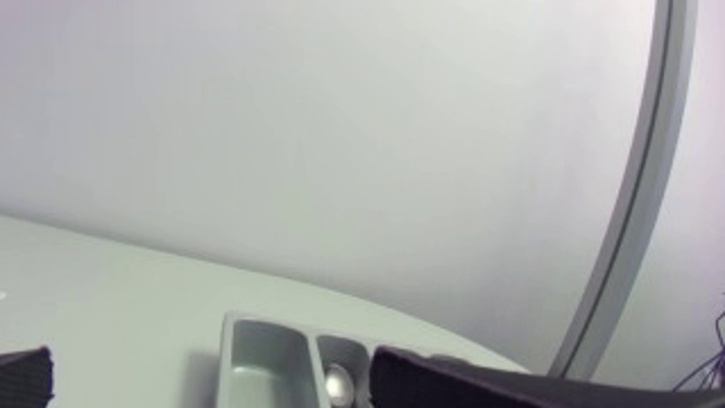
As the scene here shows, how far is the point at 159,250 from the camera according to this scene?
2.529 feet

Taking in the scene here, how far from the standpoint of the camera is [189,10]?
27.50 inches

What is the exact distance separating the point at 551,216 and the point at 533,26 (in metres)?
0.335

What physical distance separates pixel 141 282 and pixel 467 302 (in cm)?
57.0

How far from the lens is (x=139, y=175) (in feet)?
2.413

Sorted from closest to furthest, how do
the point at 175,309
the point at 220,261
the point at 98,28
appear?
the point at 175,309 → the point at 98,28 → the point at 220,261

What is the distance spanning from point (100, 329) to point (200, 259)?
31.5 cm

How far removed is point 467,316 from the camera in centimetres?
92.5

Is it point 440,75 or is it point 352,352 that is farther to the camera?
point 440,75

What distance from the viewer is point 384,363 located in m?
0.100

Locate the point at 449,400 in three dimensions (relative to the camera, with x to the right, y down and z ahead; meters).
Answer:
(0.015, 0.031, 0.079)

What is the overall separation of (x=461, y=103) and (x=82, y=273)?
24.69 inches

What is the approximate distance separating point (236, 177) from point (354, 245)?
0.221m

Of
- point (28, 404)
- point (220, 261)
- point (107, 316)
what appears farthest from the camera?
point (220, 261)

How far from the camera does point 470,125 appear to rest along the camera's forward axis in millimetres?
841

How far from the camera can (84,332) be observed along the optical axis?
1.508ft

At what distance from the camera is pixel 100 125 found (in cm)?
70.4

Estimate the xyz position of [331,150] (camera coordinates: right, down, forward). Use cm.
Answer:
(-4.6, -8.2, 79.7)

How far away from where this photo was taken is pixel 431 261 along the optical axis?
88.2 cm

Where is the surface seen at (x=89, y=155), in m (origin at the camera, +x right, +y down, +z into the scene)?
(-0.414, -0.080, 0.709)

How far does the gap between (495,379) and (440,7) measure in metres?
0.795

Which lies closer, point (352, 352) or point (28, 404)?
point (28, 404)

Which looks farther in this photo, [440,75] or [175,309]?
[440,75]
